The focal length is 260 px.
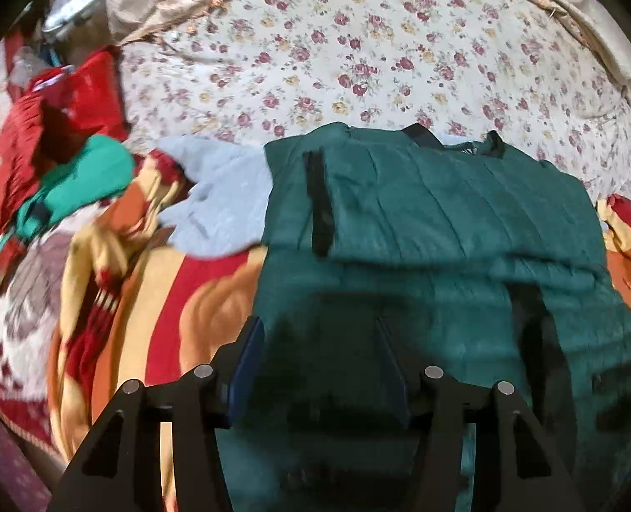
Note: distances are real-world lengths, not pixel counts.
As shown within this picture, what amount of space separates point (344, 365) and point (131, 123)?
0.65 m

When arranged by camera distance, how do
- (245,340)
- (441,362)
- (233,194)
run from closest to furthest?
(245,340), (441,362), (233,194)

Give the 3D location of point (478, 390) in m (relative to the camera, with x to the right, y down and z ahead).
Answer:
(0.055, 0.045, 0.064)

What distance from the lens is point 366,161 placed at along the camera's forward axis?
0.673 ft

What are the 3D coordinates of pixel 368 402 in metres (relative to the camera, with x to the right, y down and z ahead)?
(0.031, 0.085, 0.130)

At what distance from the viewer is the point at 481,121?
331 mm

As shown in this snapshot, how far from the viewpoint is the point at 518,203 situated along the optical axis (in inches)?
7.17

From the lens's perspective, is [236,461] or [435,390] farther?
[236,461]

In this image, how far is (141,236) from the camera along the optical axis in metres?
0.29

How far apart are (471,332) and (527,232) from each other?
102 mm

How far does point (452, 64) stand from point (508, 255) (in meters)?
0.37

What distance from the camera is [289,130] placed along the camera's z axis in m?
0.39

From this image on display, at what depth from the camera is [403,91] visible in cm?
34.2

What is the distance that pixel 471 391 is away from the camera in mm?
64

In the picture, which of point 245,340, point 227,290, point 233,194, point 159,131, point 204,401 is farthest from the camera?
point 159,131

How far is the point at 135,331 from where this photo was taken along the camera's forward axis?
0.20m

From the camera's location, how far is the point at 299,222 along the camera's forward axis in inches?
8.24

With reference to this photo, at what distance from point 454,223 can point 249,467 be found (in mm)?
214

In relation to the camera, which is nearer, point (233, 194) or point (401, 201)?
point (401, 201)

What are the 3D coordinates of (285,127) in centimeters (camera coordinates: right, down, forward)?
(-4.9, -21.4, 38.6)

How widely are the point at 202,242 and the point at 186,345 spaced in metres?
0.13

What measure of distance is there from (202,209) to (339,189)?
216mm

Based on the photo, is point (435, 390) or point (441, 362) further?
point (441, 362)
